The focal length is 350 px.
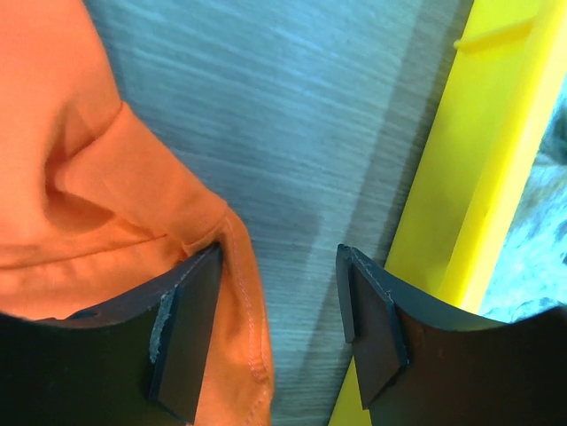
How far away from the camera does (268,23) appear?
14.3cm

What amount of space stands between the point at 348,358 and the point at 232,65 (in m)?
0.162

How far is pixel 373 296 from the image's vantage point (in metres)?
0.097

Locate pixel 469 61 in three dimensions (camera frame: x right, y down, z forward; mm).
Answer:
(90, -73, 167)

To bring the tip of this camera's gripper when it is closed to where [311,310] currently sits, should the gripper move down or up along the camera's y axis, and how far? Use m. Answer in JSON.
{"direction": "down", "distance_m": 0.032}

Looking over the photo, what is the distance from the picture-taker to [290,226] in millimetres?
166

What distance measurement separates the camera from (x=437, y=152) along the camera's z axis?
17.3 centimetres

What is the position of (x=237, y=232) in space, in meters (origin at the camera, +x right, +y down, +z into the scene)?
(-0.020, 0.008, 0.145)

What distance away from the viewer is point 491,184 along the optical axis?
0.422 ft

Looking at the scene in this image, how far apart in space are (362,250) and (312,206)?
0.132 ft

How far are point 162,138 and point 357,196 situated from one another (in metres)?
0.096

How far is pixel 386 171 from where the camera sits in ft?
0.591

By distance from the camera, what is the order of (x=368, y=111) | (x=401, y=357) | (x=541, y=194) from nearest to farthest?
(x=401, y=357), (x=541, y=194), (x=368, y=111)

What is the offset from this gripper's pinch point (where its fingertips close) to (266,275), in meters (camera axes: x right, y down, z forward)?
(-0.006, 0.012, 0.017)

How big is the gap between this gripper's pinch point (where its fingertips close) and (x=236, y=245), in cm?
1.9

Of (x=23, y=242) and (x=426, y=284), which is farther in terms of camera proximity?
(x=426, y=284)

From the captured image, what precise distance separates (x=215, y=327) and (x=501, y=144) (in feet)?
0.454

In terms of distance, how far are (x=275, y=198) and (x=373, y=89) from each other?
0.235ft

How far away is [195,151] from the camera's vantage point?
0.468ft

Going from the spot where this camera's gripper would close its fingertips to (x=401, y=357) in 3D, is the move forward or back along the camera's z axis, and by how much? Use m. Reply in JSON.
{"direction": "back", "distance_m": 0.075}

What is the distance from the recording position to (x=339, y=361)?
193 mm

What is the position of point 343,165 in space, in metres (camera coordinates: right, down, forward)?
(0.029, -0.023, 0.170)

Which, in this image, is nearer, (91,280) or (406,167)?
(91,280)

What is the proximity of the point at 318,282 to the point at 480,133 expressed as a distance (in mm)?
102

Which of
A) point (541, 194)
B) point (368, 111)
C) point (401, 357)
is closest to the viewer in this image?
point (401, 357)

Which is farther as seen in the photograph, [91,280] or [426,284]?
[426,284]

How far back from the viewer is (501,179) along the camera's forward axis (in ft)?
0.414
